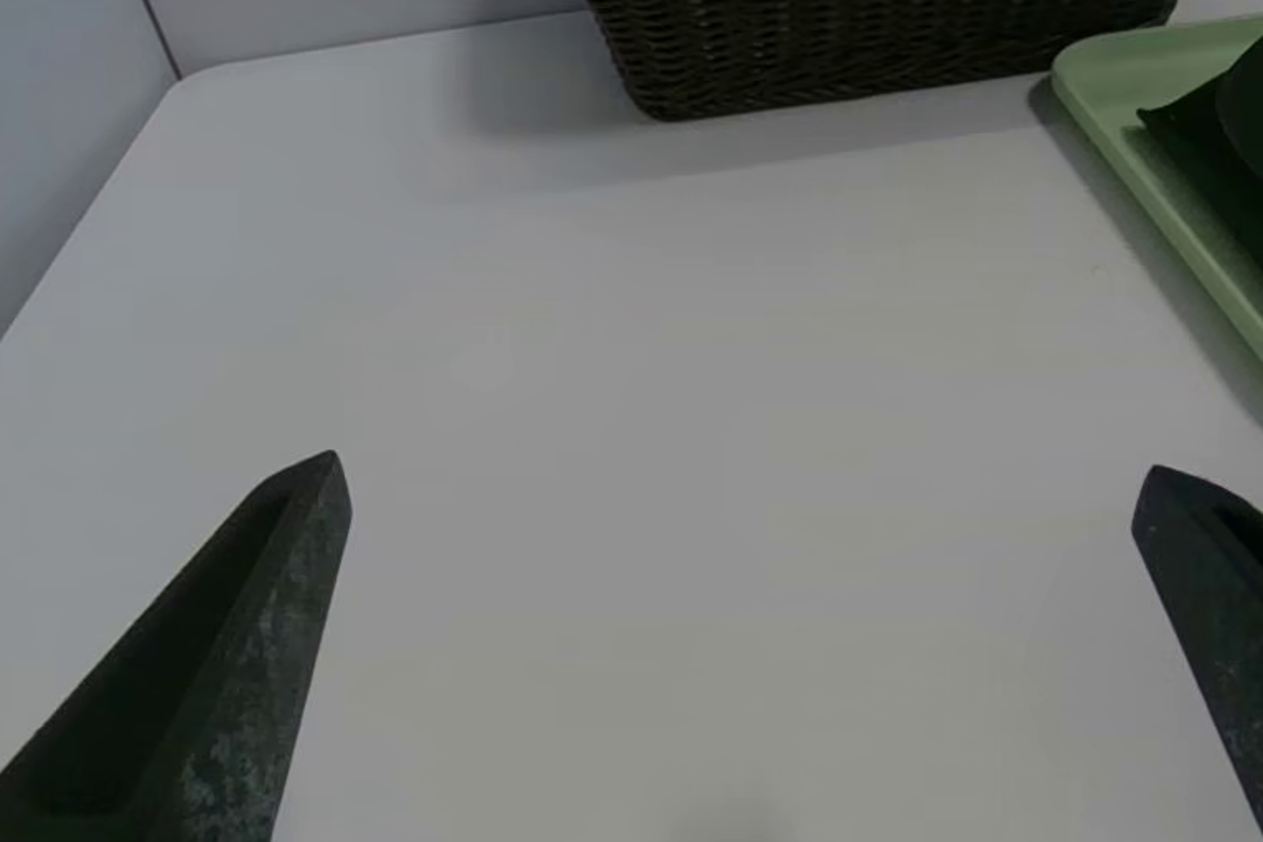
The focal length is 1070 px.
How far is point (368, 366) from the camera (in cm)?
36.4
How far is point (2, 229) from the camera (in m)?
0.452
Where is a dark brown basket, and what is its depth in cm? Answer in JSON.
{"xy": [767, 15], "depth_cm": 42.2}
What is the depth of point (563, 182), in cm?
44.0
